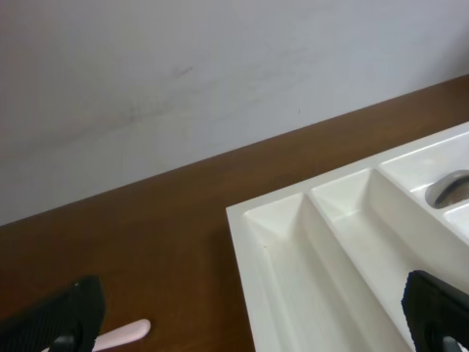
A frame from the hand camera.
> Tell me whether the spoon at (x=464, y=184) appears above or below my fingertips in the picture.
Above
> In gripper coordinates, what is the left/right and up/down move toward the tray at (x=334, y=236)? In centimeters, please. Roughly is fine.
Right by 7 cm and down by 11 cm
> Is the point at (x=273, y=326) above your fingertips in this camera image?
No
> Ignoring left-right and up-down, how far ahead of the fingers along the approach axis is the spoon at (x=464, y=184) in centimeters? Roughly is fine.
24 cm
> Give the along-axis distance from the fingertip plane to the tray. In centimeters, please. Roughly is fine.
17 cm
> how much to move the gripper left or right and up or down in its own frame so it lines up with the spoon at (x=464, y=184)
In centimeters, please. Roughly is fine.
Right by 23 cm and down by 9 cm
